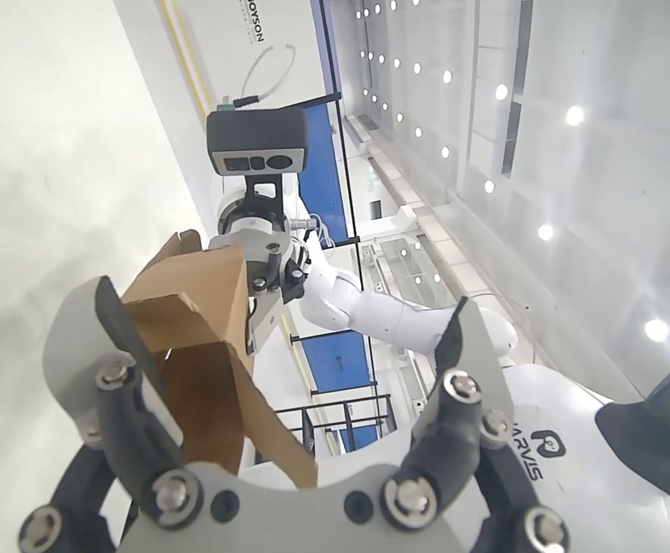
**Question:** Which is the far one, the spot at pixel (476, 339) or the spot at pixel (436, 165)?
**Answer:** The spot at pixel (436, 165).

**Question:** Guess how far the spot at pixel (189, 13) is from the lens. Use m.
**Answer:** About 2.23 meters.

**Question:** Relative to the camera, is the spot at pixel (393, 178) farther off than the spot at pixel (37, 195)?
**Answer:** Yes.

